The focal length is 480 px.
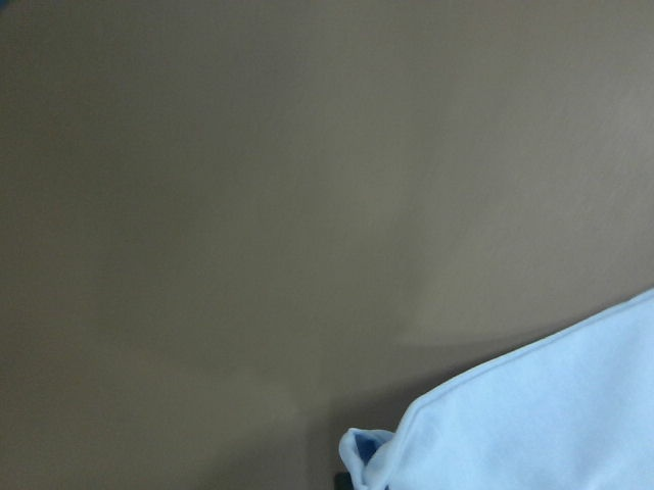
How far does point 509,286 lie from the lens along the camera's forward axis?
0.196m

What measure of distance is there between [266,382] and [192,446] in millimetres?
38

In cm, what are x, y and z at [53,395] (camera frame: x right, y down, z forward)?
(-10.6, 5.7, 18.3)

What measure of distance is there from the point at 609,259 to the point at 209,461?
18.2 centimetres

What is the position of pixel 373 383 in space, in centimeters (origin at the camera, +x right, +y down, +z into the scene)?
(1.8, 5.5, 19.1)

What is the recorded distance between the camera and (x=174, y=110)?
0.189 metres

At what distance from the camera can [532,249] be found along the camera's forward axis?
7.74 inches

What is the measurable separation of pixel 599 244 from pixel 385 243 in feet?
0.296

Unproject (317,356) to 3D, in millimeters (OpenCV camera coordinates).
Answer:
(-4, 44, 190)

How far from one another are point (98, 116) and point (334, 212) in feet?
0.332

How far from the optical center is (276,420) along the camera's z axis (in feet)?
0.618

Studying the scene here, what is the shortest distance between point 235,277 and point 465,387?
103 millimetres

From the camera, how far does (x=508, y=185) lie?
19.7 centimetres

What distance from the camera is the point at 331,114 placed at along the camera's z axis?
0.633 feet

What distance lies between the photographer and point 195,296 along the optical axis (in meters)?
0.188

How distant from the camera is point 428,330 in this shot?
193 mm

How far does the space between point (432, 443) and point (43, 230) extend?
6.92 inches

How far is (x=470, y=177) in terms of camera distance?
196 mm
